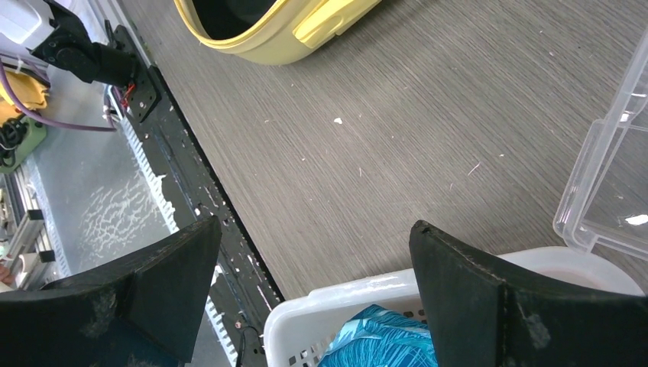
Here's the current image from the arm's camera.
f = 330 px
Question: Find the distance between the spot at (636, 251) and the camera.
Answer: 24.4 cm or so.

Question: Tell me the distance from the viewpoint to the spot at (121, 84).
Answer: It's about 56.9 cm away.

Question: Work out how far the spot at (623, 35) is from the spot at (636, 251).
Answer: ~16.4 cm

Question: please estimate depth for the spot at (155, 86)
Answer: The depth is 55.2 cm.

Question: How far off is the spot at (524, 36) from whoever took this picture?
Answer: Its depth is about 28.4 cm.

Question: Are the camera and the spot at (207, 170) more than 80 cm apart? Return a boolean.
Answer: False

